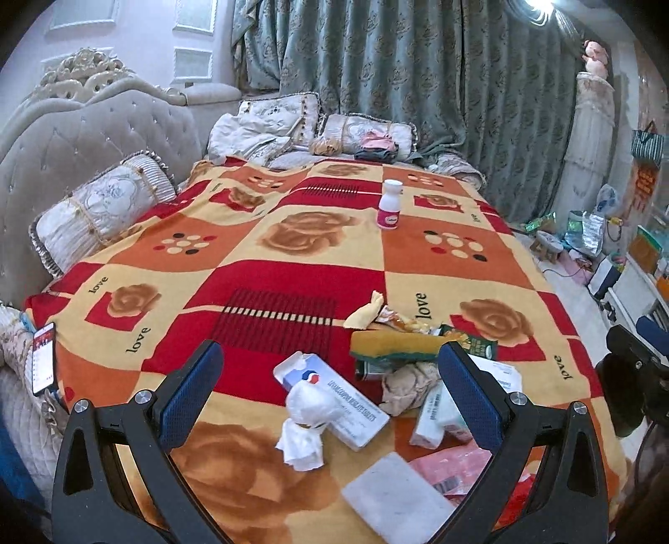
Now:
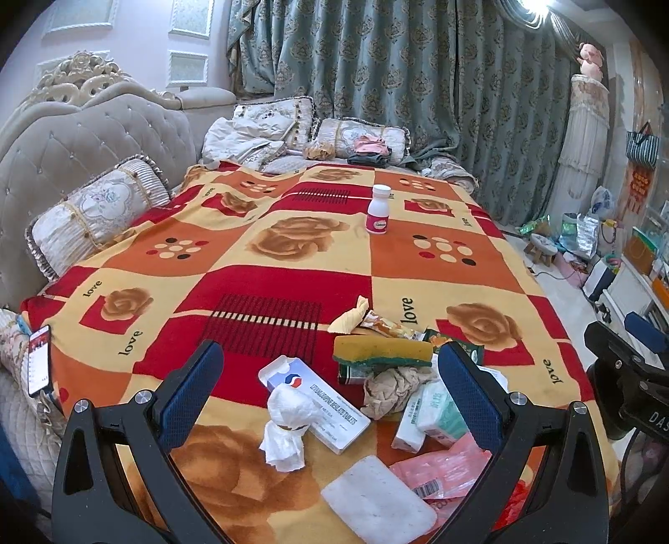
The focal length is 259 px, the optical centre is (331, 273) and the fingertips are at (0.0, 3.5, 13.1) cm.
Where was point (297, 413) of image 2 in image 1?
[318, 410]
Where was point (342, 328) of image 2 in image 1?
[357, 324]
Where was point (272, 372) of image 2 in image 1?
[288, 369]
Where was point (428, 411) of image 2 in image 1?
[447, 406]
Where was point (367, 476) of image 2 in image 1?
[388, 473]
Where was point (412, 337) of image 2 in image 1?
[428, 332]
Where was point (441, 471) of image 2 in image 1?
[460, 467]
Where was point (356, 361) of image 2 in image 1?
[373, 356]
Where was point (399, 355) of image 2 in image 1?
[416, 351]
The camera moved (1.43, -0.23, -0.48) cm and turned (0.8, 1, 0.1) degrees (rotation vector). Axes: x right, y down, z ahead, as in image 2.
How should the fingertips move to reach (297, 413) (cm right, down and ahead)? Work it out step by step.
Same point in image 1: (318, 410)
Lens distortion: too large to triangulate
Depth by eye ≈ 18.5 cm
Right of the camera ≈ -2.8 cm
Down from the camera ≈ 11.2 cm
From the fingertips = (right, down, depth) - fingertips = (-2.8, 11.2, 18.5) - (0.0, 3.5, 13.1) = (-2.8, 7.7, 5.4) cm
Would closing now pinch that exact spot? no
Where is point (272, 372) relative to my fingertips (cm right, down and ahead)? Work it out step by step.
Same point in image 1: (288, 369)
Lens distortion: too large to triangulate
Depth by eye ≈ 26.3 cm
Right of the camera ≈ -6.5 cm
Down from the camera ≈ 10.8 cm
From the fingertips = (right, down, depth) - fingertips = (-6.5, 10.8, 26.3) - (0.0, 3.5, 13.1) = (-6.5, 7.3, 13.2) cm
Would closing now pinch that exact spot? no
